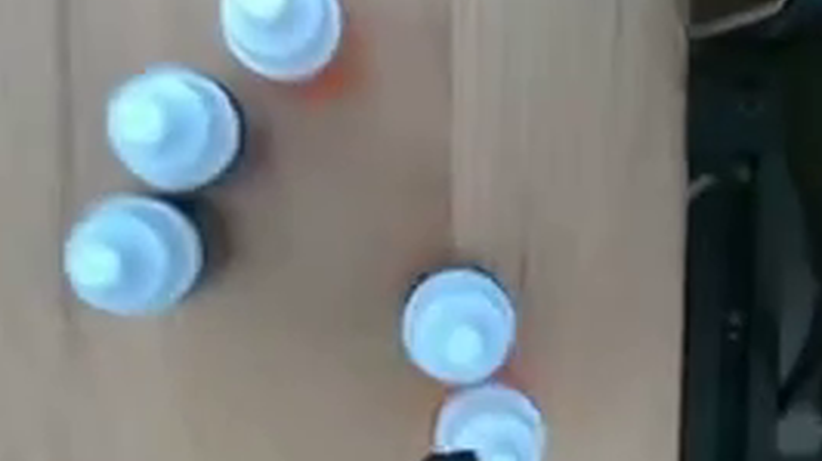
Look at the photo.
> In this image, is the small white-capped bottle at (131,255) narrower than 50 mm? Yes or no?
Yes.
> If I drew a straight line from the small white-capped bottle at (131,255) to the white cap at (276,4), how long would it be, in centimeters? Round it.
They're about 4 cm apart.
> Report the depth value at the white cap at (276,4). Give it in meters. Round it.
It's 0.14 m away.
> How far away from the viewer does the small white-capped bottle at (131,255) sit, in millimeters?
The depth is 141 mm.
